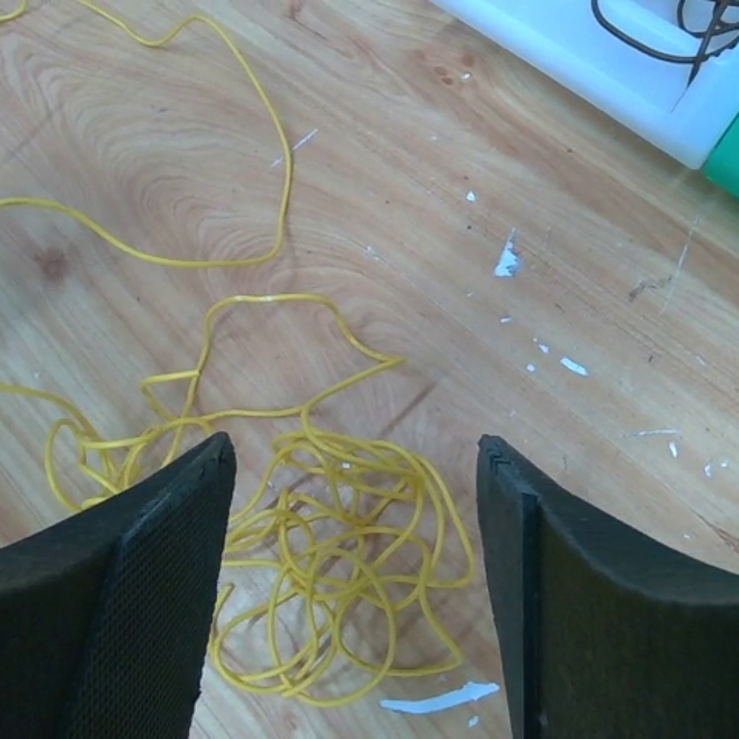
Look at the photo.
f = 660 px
Can you tell how far the white plastic bin seen at (676, 114) is from the camera in centimetres? Digits only.
18.9
To center the gripper on the white plastic bin seen at (676, 114), go left or right?
right
